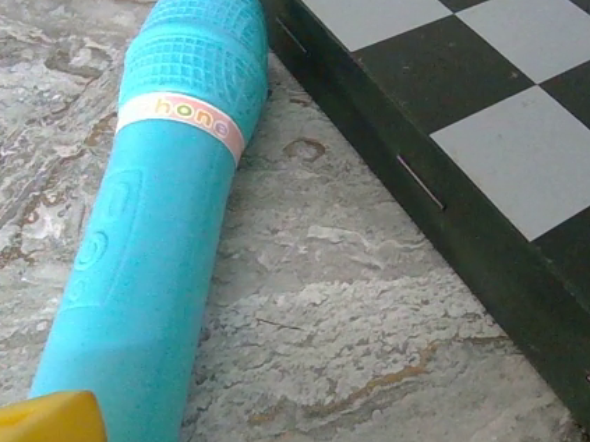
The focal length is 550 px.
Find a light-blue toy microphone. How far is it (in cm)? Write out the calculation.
Position in the image: (162, 236)
Endpoints: (84, 240), (213, 272)
Apparent span = sqrt((213 - 84)^2 + (272 - 240)^2) = 133 px
True span: about 3.1 cm
Depth = focal length * true span / apparent span = 550 * 3.1 / 133 = 12.8 cm
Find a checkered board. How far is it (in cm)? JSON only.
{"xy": [573, 82], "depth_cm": 16.3}
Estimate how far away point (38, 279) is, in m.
0.16
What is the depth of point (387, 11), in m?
0.18
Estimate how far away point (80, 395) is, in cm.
8.6
